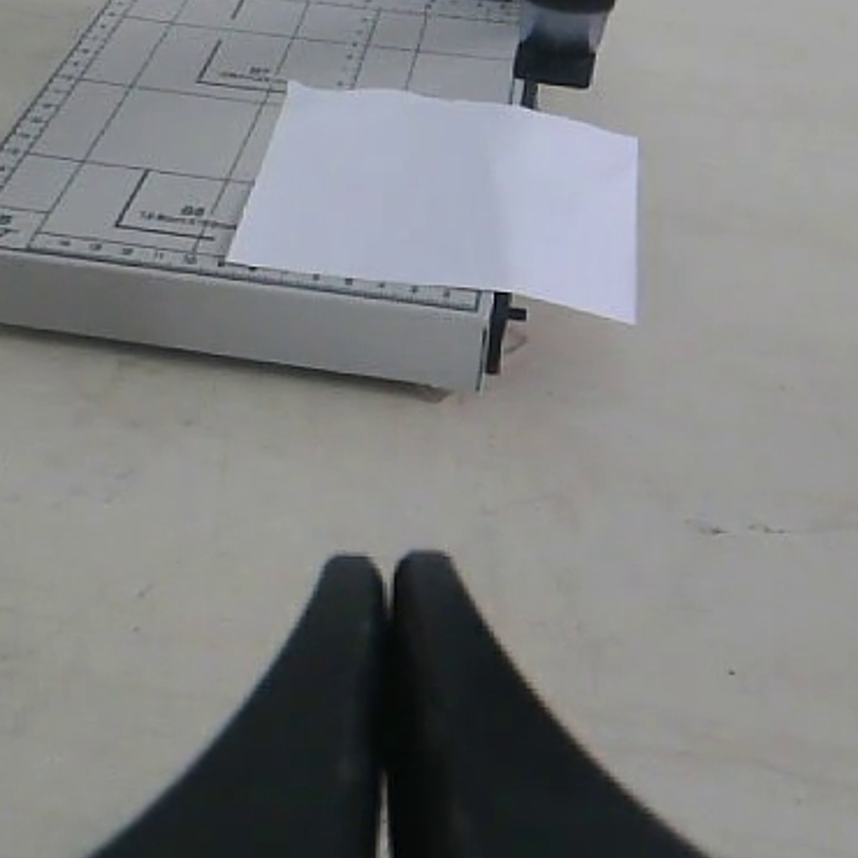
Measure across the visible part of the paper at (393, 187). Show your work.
Actual span ≈ 12.9 cm
Edge pixels: (260, 167), (636, 224)
Span in pixels = √((636 − 260)² + (224 − 167)²) = 380 px
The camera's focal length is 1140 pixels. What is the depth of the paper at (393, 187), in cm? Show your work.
Distance from the camera = focal length × actual span / span in pixels = 1140 × 12.9 / 380 = 38.7 cm
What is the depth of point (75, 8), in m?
0.550
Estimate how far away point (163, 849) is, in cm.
6.7
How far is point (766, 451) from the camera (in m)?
0.354
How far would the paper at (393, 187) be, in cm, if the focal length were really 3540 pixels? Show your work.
Distance from the camera = focal length × actual span / span in pixels = 3540 × 12.9 / 380 = 120.2 cm
